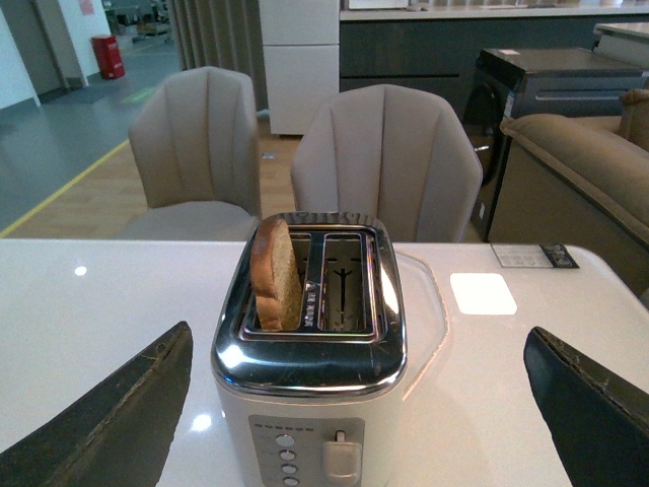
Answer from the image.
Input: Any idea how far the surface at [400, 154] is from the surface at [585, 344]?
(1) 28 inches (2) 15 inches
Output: (1)
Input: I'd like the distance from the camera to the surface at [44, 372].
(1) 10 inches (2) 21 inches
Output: (2)
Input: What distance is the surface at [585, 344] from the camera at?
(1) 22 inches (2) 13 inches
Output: (1)
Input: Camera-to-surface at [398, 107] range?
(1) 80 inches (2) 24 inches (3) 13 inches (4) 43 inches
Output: (4)
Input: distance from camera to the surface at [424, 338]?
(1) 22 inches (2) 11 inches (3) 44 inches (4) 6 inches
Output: (1)
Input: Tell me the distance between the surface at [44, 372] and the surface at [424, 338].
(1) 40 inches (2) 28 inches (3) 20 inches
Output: (3)
